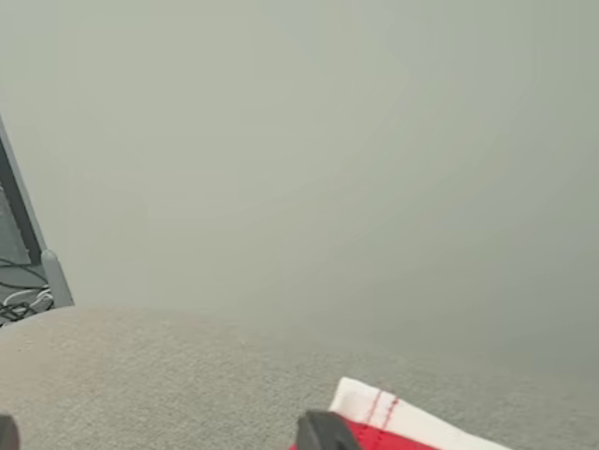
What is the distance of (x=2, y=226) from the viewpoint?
163.3cm

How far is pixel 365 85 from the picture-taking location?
2.260 feet

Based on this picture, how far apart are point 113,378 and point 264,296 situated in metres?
0.47

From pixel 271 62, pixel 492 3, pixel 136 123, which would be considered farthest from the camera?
pixel 136 123

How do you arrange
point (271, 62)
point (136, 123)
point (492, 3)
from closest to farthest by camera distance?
point (492, 3)
point (271, 62)
point (136, 123)

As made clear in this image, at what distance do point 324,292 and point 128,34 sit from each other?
0.38 meters

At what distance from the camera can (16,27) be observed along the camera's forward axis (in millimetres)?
985

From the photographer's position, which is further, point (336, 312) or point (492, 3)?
point (336, 312)

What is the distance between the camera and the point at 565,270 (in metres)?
0.64

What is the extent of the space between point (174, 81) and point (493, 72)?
1.208 feet

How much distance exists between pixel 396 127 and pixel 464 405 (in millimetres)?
382

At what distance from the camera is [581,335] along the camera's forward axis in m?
0.65

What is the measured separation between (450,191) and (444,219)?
0.03m

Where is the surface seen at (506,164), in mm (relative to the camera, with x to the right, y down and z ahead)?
(162, -45, 636)

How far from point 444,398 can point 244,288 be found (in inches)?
22.02

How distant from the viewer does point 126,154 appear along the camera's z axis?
3.093 ft

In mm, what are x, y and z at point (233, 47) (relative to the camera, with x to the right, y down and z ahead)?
(-73, -180, 768)

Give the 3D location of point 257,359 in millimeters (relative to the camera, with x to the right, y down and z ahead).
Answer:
(-25, 79, 422)

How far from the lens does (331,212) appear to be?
2.512 ft

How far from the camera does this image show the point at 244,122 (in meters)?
0.79

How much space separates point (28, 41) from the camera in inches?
38.53

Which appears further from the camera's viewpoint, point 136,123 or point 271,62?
point 136,123
